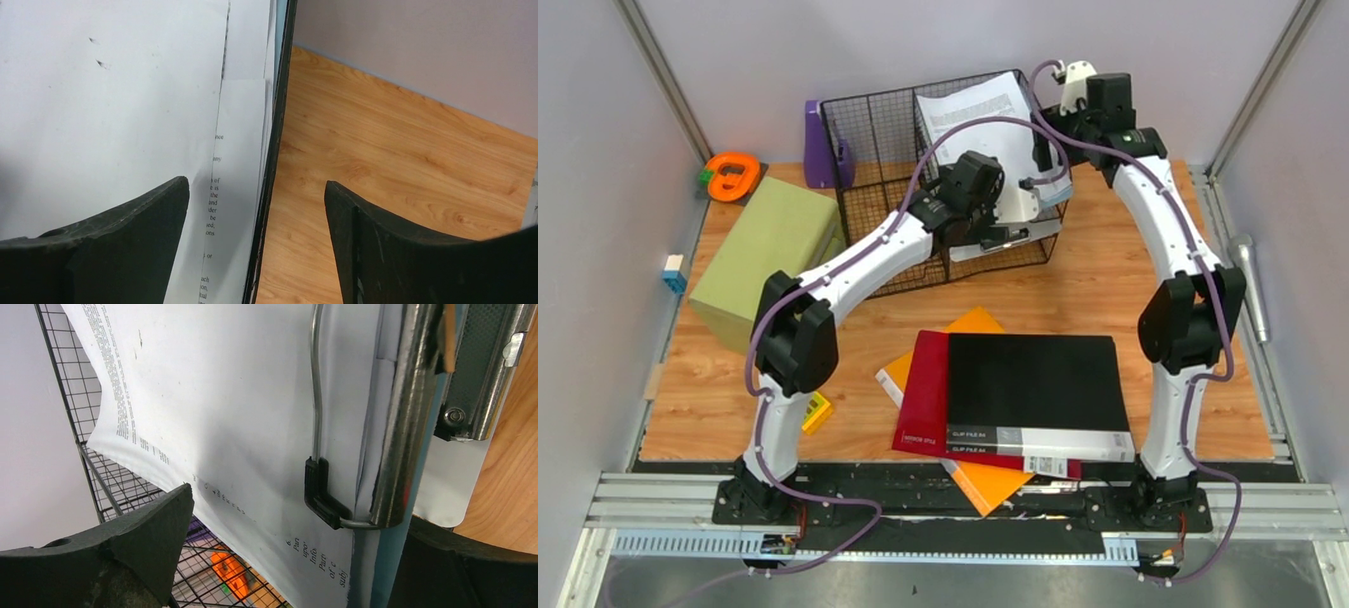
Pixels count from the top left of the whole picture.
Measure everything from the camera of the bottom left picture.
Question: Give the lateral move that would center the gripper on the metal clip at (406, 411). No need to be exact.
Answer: About 0.03 m right, I think.

